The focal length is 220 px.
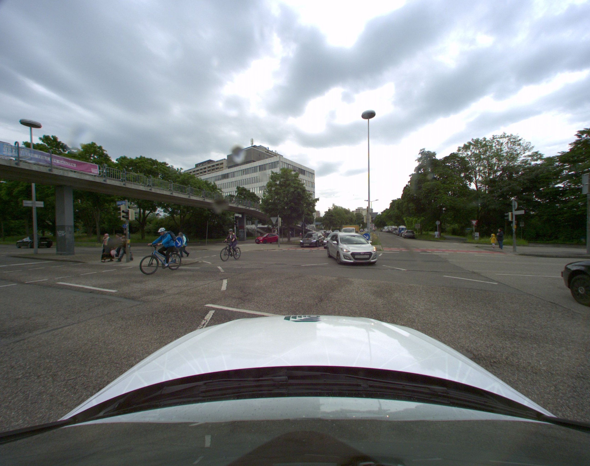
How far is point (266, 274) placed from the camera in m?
7.92

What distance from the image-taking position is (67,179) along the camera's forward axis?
1506 centimetres

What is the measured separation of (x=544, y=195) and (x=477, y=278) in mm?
33742

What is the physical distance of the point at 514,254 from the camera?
1403cm

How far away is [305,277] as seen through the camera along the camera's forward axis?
24.1 ft

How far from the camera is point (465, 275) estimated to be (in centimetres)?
747

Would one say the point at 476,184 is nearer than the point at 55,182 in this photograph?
No

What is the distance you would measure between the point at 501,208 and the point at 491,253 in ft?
56.0

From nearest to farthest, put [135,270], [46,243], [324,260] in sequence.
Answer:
[135,270] → [324,260] → [46,243]

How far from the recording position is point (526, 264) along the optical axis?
9.84 metres

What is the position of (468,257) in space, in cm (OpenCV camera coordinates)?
(932, 143, 1212)

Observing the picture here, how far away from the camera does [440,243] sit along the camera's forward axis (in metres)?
25.6

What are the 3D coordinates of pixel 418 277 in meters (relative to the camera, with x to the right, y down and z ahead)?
(3.86, 1.45, 7.14)

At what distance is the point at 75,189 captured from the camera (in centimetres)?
1679

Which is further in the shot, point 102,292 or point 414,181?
point 414,181

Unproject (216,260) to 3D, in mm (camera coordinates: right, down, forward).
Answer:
(-4731, 1611, 12617)

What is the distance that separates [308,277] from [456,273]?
17.2ft

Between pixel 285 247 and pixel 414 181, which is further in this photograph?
pixel 414 181

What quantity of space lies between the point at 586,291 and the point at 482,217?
3948 cm

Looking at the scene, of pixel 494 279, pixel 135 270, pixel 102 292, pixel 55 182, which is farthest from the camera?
pixel 55 182

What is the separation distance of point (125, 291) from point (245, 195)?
43510mm

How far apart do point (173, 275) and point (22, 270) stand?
7974 mm

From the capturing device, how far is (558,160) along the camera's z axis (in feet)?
76.6
